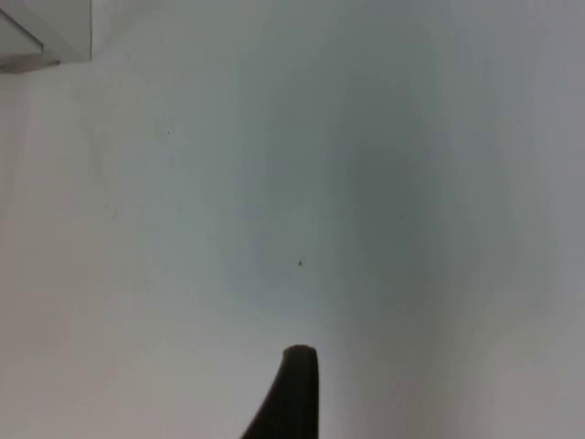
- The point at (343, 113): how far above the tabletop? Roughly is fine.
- approximately 0 centimetres
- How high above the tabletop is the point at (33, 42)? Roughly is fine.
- approximately 3 centimetres
